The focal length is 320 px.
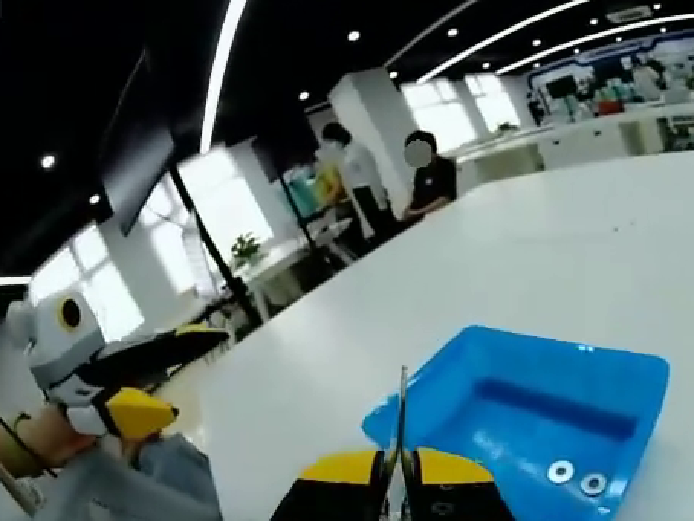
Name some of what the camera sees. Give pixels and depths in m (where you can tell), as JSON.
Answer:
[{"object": "thin silver metal tweezers", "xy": [401, 436]}, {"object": "shallow blue plastic container", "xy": [558, 359], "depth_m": 0.168}]

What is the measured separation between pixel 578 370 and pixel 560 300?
0.16 metres

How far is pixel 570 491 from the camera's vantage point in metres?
0.11

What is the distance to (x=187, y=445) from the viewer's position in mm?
776

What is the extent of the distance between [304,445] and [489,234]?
19.97 inches

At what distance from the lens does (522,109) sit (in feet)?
18.44

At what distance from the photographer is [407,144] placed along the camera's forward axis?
6.945 ft

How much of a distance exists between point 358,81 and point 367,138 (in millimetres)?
773

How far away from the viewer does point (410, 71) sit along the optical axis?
4.60 metres

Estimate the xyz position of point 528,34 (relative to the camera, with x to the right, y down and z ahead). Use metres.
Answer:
(2.878, -4.068, 3.921)

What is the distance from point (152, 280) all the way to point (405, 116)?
3965 mm

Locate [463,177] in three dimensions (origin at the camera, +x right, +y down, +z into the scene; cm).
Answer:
(109.5, -81.3, 289.0)

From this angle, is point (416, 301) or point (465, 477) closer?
point (465, 477)

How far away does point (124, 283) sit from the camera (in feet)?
11.71

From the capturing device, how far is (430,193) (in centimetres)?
209.6

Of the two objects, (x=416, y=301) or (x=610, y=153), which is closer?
(x=416, y=301)

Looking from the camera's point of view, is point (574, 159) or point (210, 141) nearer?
point (574, 159)

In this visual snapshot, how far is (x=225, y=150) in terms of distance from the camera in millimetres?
4216
